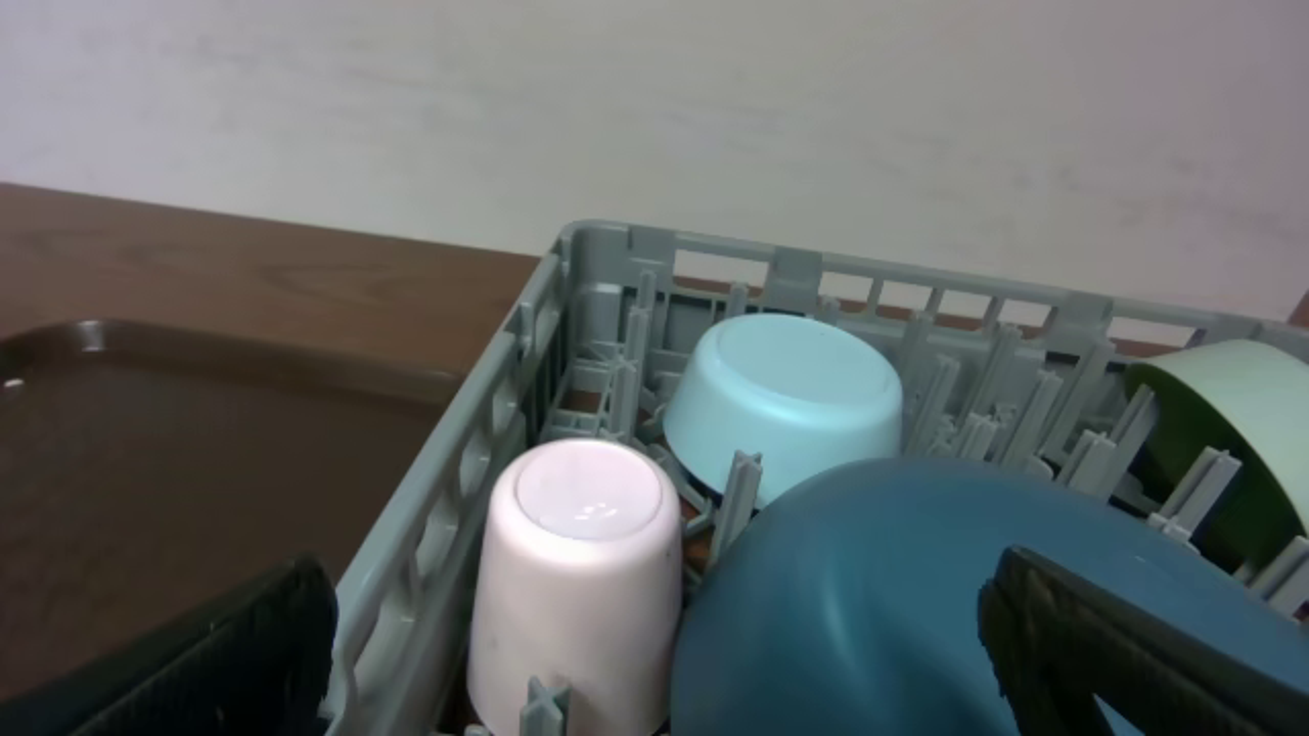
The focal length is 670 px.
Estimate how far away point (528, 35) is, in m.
0.53
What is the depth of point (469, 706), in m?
0.24
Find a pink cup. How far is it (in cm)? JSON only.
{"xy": [579, 579], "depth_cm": 17.9}
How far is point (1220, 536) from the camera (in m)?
0.31
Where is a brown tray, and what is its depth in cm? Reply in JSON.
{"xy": [207, 452], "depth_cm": 34.1}
